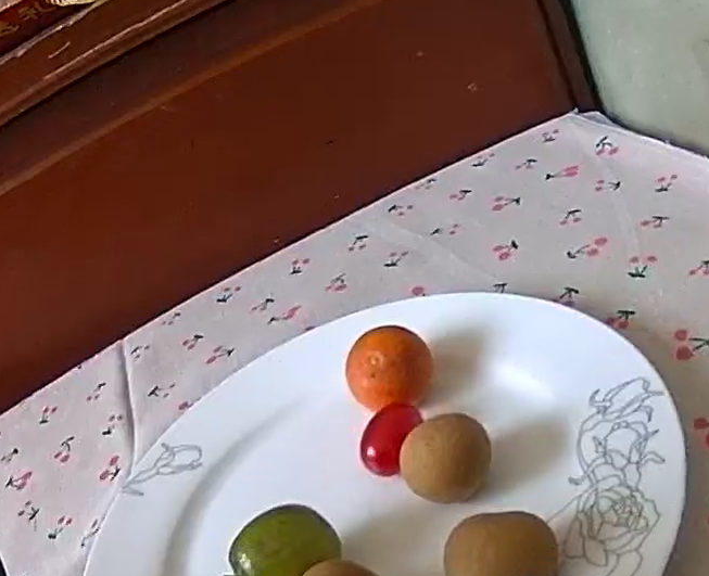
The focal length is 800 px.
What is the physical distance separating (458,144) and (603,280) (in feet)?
0.569

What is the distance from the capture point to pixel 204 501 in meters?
0.283

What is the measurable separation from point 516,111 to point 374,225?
0.113 m

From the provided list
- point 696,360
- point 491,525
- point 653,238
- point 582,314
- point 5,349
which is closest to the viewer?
point 491,525

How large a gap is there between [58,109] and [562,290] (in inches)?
10.75

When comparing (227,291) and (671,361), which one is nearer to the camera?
(671,361)

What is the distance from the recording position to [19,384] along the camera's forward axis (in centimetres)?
46.5

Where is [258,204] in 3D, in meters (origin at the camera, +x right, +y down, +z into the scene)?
(-0.053, -0.047, 0.448)

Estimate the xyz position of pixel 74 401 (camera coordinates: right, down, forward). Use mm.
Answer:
(-147, 57, 403)

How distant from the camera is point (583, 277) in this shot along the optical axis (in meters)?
0.315

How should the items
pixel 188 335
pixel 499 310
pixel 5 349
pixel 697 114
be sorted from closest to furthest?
1. pixel 499 310
2. pixel 697 114
3. pixel 188 335
4. pixel 5 349

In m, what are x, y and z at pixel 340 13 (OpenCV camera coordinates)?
(-0.008, -0.146, 0.413)

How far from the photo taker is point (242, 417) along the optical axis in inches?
12.23

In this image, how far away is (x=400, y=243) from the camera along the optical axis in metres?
0.395

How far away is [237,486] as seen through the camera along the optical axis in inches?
11.22

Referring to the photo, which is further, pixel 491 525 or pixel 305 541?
pixel 305 541

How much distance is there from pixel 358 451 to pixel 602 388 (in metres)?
0.087

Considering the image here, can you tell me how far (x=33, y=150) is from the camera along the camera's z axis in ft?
1.346

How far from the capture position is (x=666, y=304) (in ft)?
0.920

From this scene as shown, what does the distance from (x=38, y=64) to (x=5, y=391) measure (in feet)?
0.670

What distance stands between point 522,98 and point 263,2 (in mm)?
157

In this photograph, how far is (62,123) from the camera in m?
0.408

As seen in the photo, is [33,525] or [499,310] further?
[33,525]
